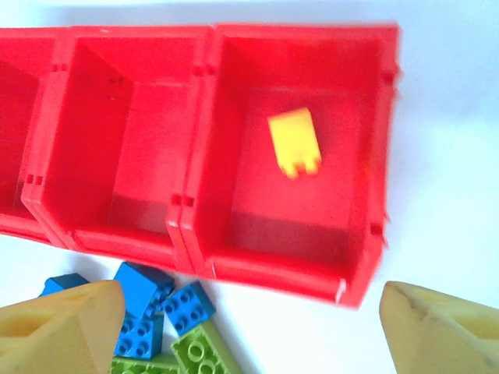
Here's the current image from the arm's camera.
If the green brick at pixel (201, 352) is your reference, is the orange-yellow lego at pixel (291, 128) up or down in this image? Up.
in the photo, which way should the gripper shift sideways to get in line with the green brick at pixel (201, 352)? Left.
OK, so which way does the orange-yellow lego at pixel (291, 128) need to be slid to line up with the gripper, left or right in this view? Left.
